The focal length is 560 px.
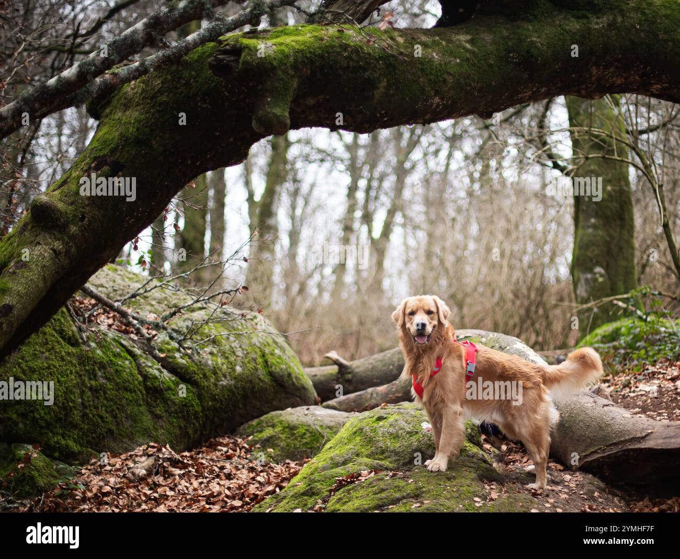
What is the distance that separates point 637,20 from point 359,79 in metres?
2.81

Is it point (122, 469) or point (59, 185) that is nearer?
point (59, 185)

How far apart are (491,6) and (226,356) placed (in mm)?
5769

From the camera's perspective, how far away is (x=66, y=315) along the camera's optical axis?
6.86 meters

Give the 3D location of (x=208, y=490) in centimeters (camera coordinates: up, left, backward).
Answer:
(-230, 143, -611)

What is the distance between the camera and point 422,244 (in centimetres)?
1538

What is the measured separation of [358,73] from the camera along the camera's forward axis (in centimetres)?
454

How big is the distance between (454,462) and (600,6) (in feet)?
14.8

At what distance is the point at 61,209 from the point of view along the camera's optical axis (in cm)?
430

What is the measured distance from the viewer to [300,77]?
4359mm

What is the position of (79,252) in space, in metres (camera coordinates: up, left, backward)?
(0.21, 2.06, -4.43)

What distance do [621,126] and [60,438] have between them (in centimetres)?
1165

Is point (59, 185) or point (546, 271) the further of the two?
point (546, 271)

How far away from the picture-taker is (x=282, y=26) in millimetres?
4789

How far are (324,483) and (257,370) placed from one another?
3.54m

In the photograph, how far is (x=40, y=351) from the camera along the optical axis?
20.9 ft

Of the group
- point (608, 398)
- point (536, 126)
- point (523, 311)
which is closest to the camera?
point (608, 398)

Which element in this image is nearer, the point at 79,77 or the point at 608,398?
the point at 79,77

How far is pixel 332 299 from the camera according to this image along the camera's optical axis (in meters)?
15.9

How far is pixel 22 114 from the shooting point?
436 centimetres

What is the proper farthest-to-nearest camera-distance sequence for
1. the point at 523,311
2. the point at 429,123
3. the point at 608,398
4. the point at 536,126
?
the point at 523,311, the point at 536,126, the point at 608,398, the point at 429,123

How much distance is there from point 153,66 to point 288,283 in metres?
11.3

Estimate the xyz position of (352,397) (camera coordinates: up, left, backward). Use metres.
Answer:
(-2.05, -0.21, -9.75)
